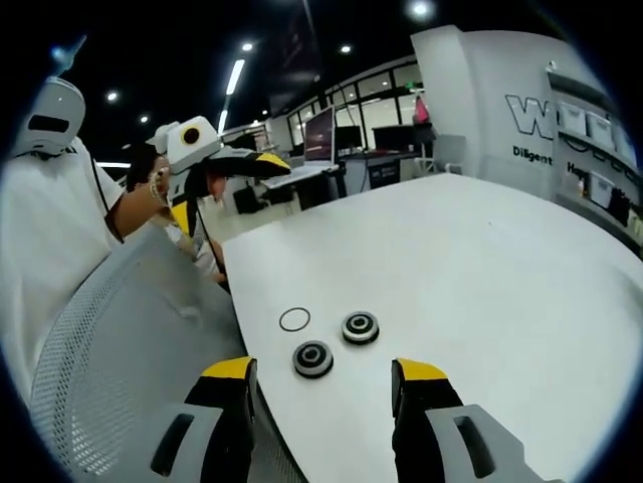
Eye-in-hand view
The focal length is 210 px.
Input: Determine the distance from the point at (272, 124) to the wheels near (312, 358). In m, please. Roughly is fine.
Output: Around 6.07 m.
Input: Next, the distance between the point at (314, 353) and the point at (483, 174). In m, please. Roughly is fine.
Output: Around 1.31 m.
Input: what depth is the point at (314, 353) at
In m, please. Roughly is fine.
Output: Around 0.21 m.
